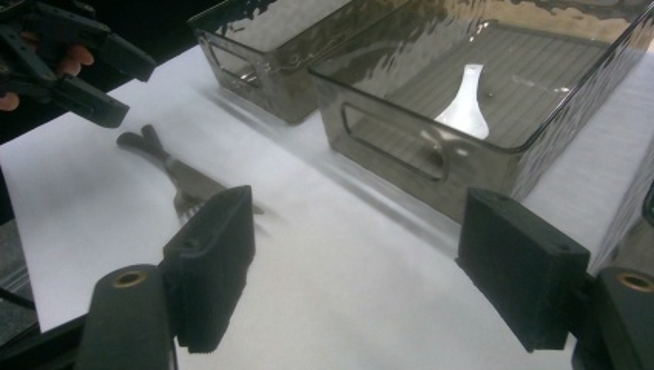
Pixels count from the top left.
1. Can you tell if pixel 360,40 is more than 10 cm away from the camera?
yes
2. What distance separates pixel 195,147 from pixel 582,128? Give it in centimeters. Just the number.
33.4
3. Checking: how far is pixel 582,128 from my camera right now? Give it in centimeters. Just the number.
25.2
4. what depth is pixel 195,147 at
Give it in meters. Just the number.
0.332
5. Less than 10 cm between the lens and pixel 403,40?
no
